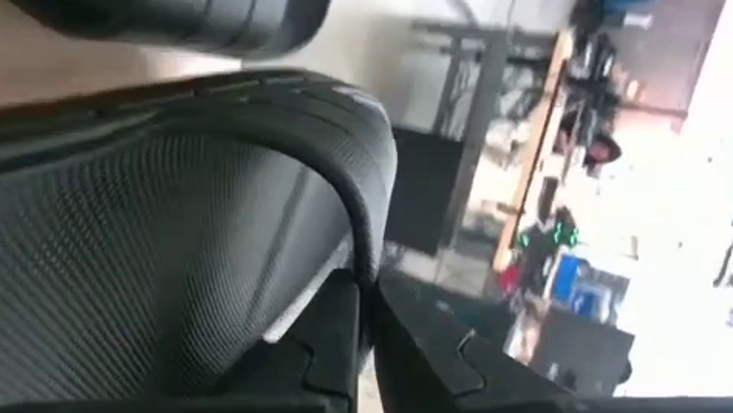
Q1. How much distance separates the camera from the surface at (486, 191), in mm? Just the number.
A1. 2880

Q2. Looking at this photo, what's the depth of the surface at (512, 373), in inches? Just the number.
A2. 2.6

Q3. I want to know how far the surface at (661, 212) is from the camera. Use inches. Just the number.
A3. 155.7

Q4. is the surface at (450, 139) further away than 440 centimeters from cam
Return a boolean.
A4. False

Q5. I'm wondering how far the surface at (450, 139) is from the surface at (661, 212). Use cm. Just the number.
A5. 237.4

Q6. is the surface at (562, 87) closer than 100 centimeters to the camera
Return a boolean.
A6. False

